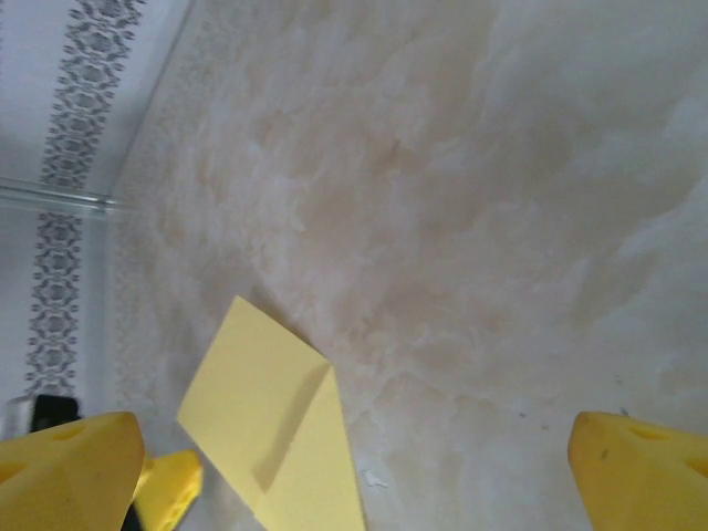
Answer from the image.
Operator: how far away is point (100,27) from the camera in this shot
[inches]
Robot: approx. 21.1 inches
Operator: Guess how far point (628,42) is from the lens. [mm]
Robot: approx. 130 millimetres
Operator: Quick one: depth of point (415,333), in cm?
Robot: approx. 18.9 centimetres
